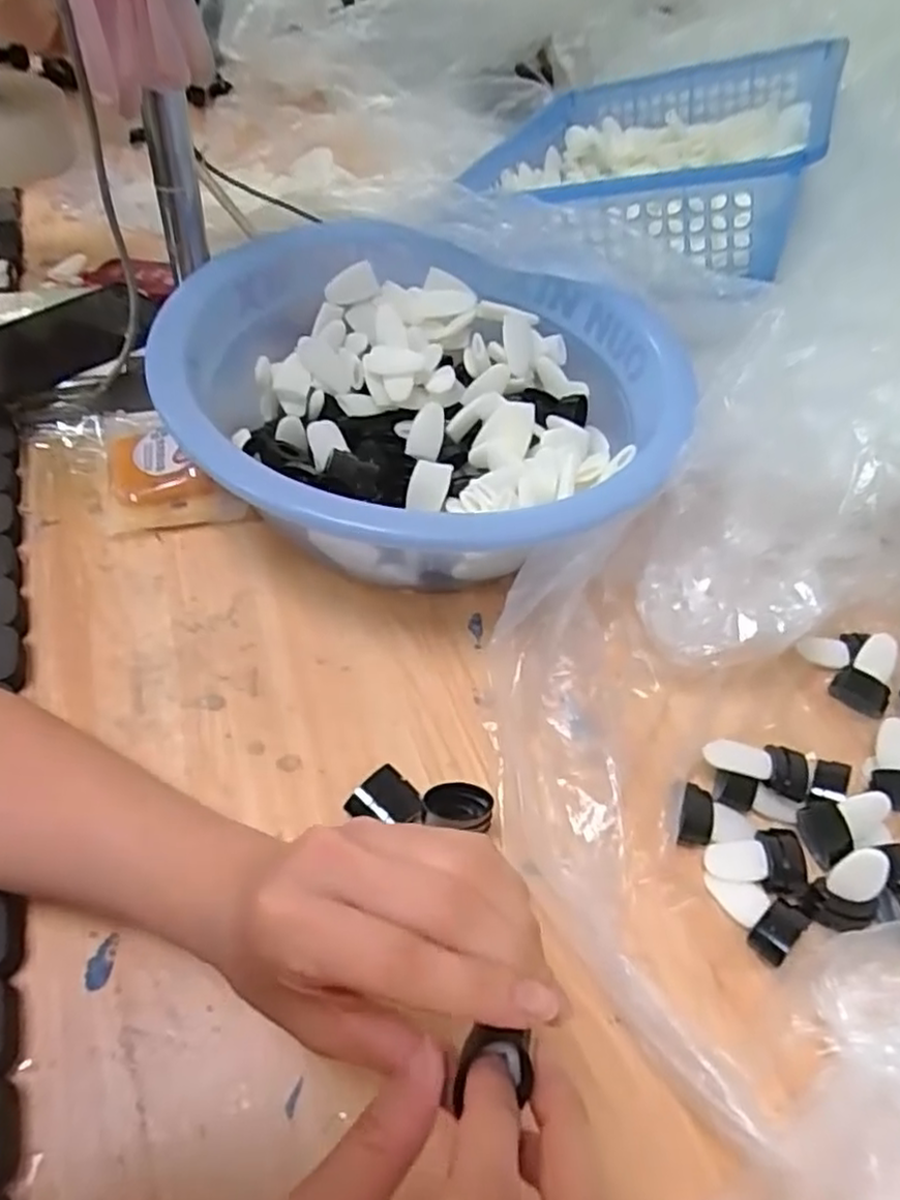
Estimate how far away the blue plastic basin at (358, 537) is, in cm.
50.9
